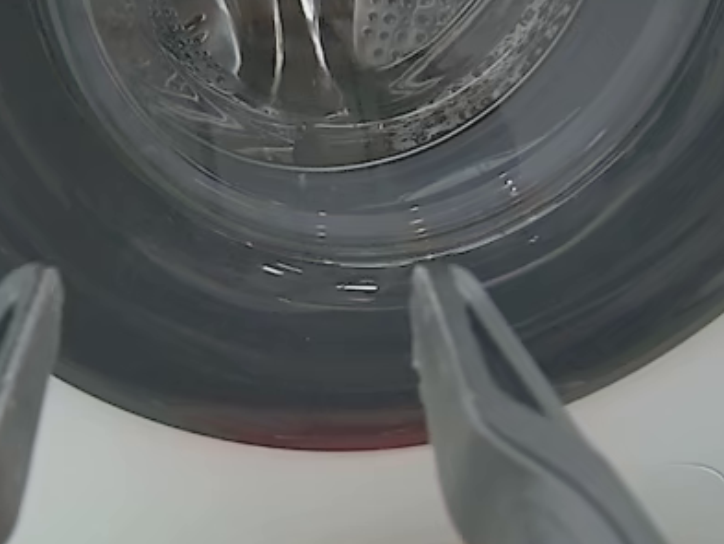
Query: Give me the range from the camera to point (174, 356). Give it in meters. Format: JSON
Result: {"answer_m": 0.435}
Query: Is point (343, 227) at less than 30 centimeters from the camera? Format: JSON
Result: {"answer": false}
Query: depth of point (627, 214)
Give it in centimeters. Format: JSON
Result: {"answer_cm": 47.7}
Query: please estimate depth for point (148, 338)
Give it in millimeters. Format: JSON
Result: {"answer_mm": 428}
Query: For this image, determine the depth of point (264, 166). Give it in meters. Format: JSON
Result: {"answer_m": 0.447}
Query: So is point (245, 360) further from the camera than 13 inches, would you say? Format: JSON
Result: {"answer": true}
